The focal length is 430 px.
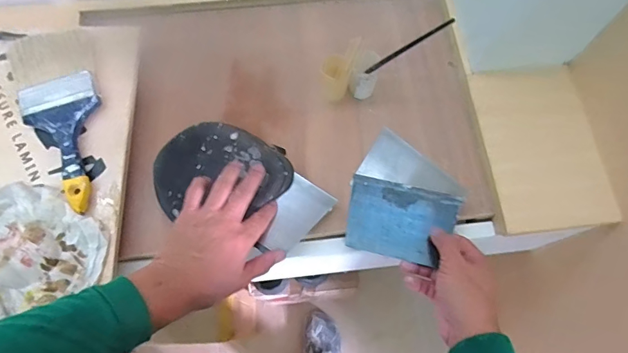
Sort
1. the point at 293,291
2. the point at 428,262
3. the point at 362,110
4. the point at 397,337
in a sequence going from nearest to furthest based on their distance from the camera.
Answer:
the point at 428,262, the point at 362,110, the point at 293,291, the point at 397,337

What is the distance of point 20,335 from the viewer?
0.31m

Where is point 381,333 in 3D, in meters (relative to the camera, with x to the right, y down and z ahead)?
(0.194, 0.452, 1.231)

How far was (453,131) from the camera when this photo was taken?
604mm

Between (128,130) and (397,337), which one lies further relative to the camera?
(397,337)

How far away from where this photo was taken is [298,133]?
0.60 m

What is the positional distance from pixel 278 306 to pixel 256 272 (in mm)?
860

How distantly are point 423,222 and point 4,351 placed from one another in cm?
43.6

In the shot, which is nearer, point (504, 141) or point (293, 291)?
point (504, 141)

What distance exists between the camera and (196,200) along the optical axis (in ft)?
1.53

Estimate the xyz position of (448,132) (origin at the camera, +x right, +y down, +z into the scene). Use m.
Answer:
(0.191, -0.063, 0.605)

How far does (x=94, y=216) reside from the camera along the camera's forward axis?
51.3 centimetres

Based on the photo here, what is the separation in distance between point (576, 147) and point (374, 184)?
0.27 m

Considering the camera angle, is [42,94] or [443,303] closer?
[443,303]

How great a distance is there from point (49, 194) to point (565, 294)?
0.79 m

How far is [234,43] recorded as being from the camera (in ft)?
2.12

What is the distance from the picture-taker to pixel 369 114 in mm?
605

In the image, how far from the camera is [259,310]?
4.188ft

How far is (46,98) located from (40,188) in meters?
0.11

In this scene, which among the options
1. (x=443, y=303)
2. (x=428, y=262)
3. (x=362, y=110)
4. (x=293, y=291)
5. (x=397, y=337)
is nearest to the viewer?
(x=443, y=303)

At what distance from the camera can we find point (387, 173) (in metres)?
0.58

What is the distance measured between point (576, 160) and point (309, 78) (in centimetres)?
37.6

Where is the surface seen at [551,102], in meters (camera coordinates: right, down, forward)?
(0.316, -0.099, 0.568)
